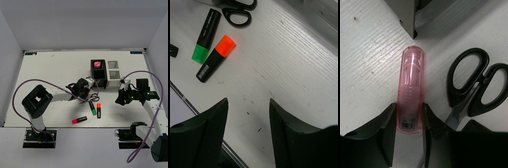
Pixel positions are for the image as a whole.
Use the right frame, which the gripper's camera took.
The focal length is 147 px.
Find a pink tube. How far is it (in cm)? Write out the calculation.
Pixel: (410, 89)
Opposite edges: (408, 133), (413, 46)
Size in the image = √((413 - 408)² + (133 - 46)²) = 87 px
Real size ≈ 8.6 cm
Depth = focal length × real size / size in the image = 147 × 8.6 / 87 = 14.5 cm
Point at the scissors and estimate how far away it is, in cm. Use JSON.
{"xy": [466, 104], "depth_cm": 14.9}
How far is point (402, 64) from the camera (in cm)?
14.4
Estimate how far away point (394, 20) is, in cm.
13.9
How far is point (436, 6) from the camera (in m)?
0.138
